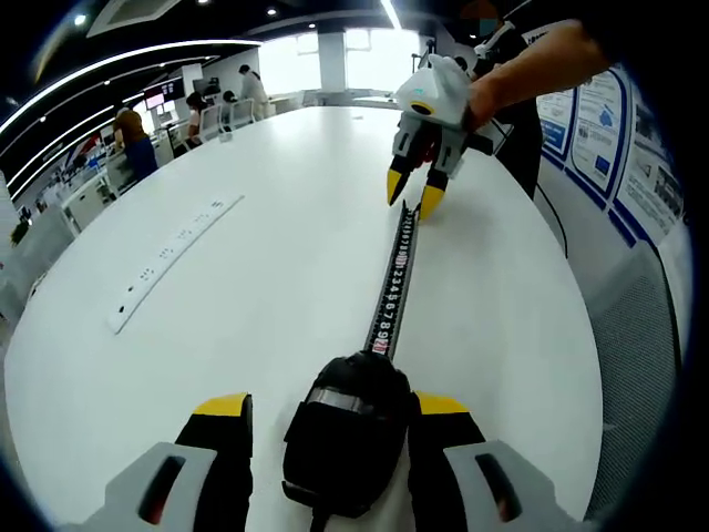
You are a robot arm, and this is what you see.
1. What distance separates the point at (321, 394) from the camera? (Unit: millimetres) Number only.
80
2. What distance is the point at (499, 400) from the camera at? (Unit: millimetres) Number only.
142
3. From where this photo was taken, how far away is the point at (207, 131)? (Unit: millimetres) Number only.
2252
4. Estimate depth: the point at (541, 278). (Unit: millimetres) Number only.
231
